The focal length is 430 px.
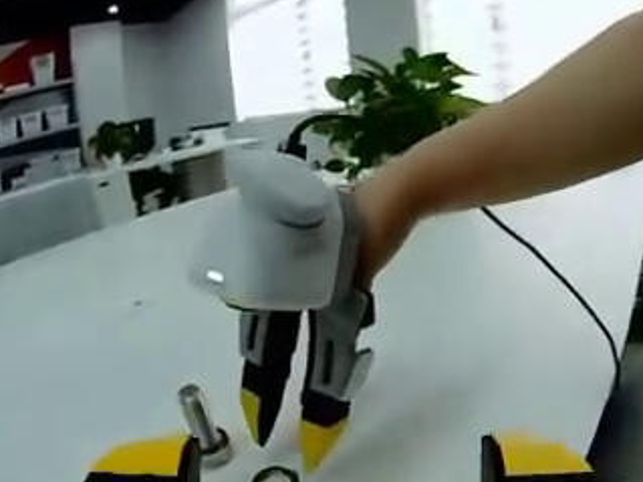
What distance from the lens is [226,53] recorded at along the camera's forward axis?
13.131ft

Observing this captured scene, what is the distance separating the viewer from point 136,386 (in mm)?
393

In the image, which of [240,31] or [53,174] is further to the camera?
[240,31]

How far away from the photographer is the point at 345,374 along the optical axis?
239mm

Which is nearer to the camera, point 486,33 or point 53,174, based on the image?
point 486,33

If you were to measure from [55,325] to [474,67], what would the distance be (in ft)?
8.251

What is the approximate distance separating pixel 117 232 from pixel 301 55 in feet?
9.148

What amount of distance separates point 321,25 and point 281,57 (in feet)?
1.830

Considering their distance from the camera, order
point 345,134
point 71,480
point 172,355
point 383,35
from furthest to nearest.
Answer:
point 383,35
point 345,134
point 172,355
point 71,480

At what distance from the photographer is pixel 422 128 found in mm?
941

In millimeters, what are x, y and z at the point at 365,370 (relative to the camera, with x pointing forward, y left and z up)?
(248, -27, -78)

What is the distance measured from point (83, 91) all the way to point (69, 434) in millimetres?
4895

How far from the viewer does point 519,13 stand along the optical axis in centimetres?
199.8

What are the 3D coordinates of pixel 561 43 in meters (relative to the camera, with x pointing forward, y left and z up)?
(1.888, -1.303, 1.093)

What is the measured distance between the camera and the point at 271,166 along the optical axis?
18.6cm

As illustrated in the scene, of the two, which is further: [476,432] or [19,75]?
[19,75]

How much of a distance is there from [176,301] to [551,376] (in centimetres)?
49.1

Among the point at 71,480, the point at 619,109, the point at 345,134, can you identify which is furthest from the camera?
the point at 345,134

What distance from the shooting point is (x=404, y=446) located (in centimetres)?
29.3

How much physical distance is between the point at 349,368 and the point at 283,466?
4.56 inches

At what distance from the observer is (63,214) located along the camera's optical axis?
1.053 meters

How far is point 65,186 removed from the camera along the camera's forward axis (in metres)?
1.062

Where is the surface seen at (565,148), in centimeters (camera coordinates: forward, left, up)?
(21.7, -14.2, 5.5)
